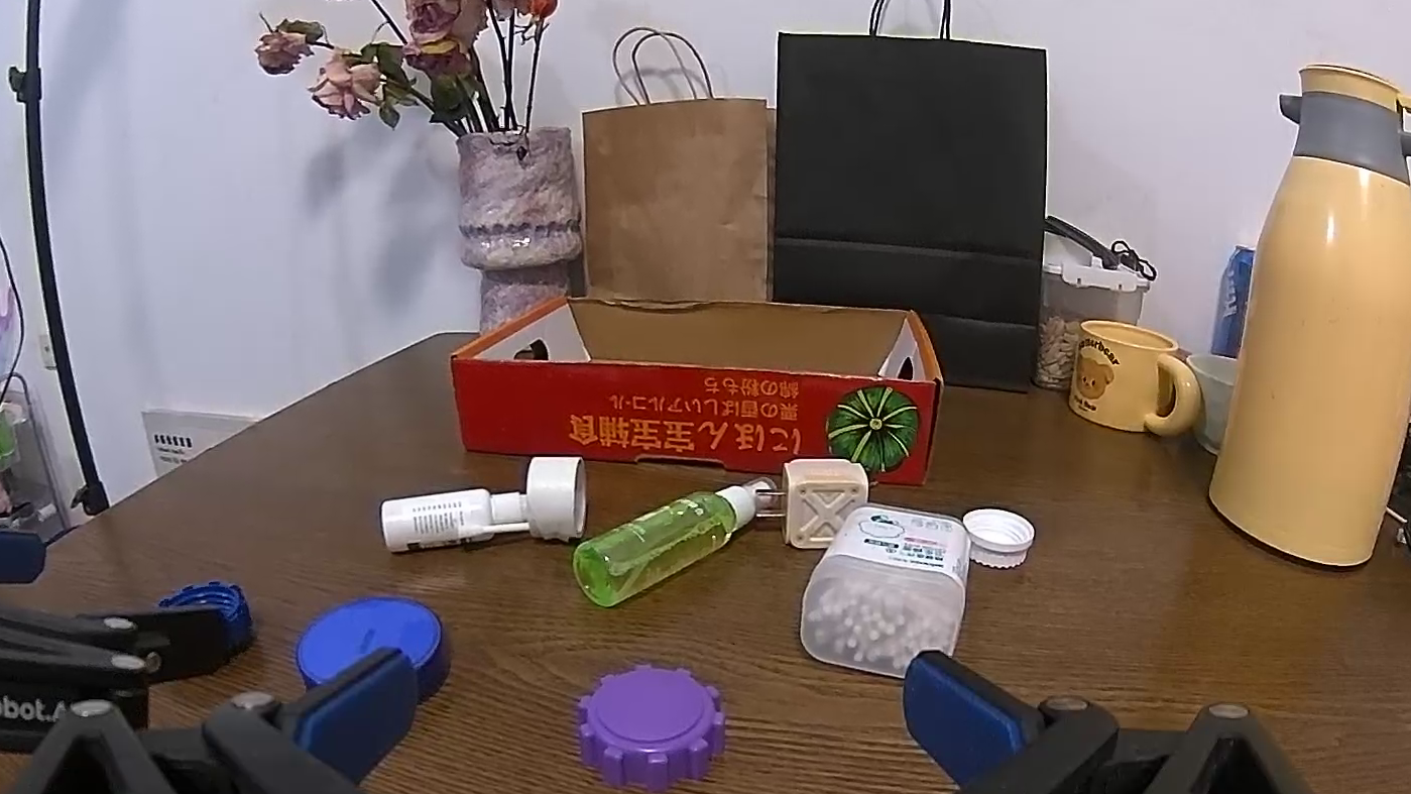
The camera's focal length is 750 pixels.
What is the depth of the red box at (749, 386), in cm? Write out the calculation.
Physical size ≈ 32.9 cm
Opposite edges: (451, 364), (940, 401)
Size in pixels = √((940 - 451)² + (401 - 364)²) = 490 px
Depth = focal length × physical size / size in pixels = 750 × 32.9 / 490 = 50.4 cm
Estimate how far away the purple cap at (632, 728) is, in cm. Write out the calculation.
Physical size ≈ 5.2 cm
Opposite edges: (579, 728), (725, 728)
Size in pixels = 725 - 579 = 146 px
Depth = focal length × physical size / size in pixels = 750 × 5.2 / 146 = 26.7 cm
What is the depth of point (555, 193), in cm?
74.2
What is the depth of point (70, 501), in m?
1.45
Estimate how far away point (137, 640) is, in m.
0.14
